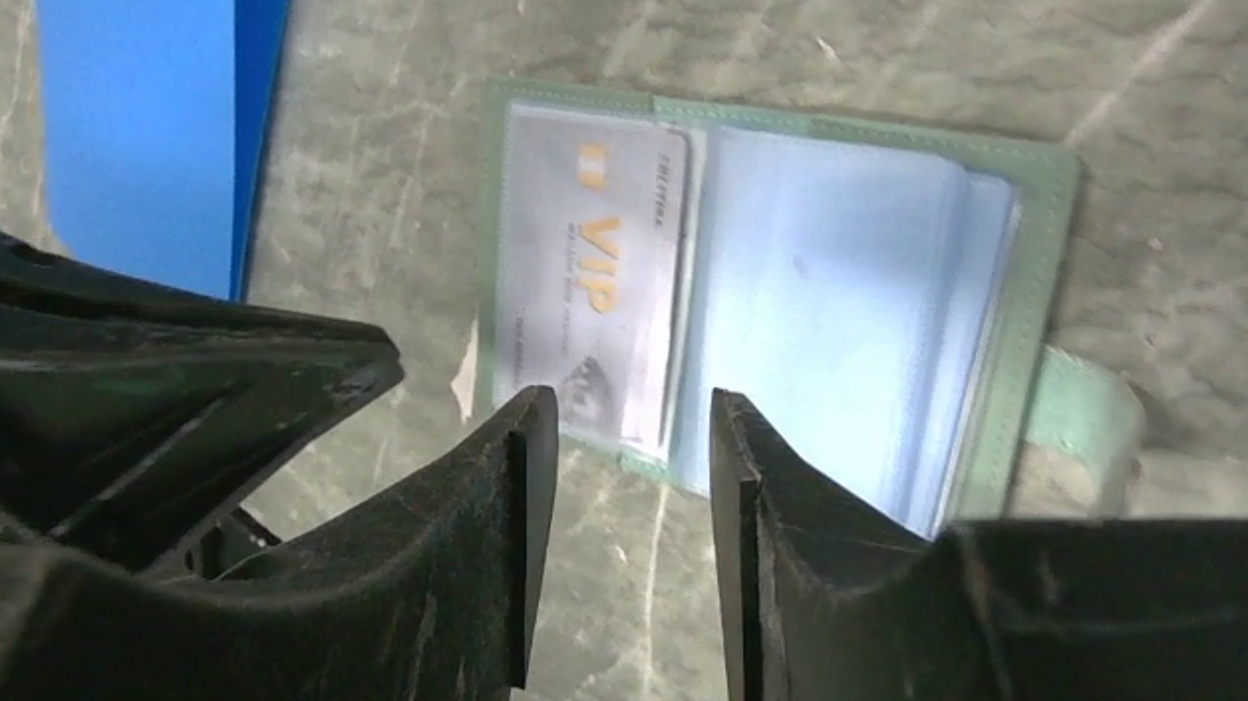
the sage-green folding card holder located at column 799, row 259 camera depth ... 197 mm
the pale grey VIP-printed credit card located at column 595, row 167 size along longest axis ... 90 mm
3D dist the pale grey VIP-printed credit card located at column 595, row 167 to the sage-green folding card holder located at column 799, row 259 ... 64 mm
